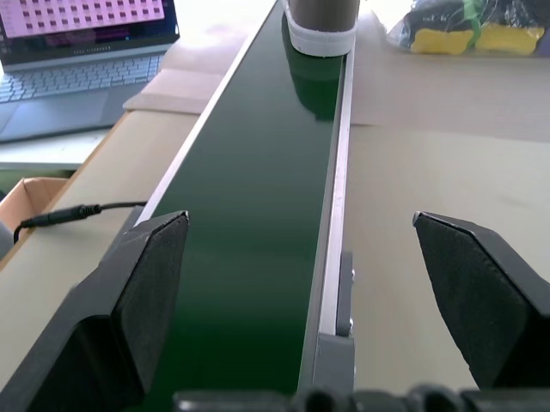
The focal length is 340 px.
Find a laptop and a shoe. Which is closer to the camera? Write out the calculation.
Laptop: at (82, 51), depth: about 59.6 cm
Shoe: at (322, 24), depth: about 26.4 cm
Compare the depths: 26.4 < 59.6
Closer: shoe
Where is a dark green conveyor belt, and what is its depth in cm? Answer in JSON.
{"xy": [259, 197], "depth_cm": 16.3}
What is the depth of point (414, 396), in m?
0.05
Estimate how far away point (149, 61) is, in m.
0.58
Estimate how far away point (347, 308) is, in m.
0.12
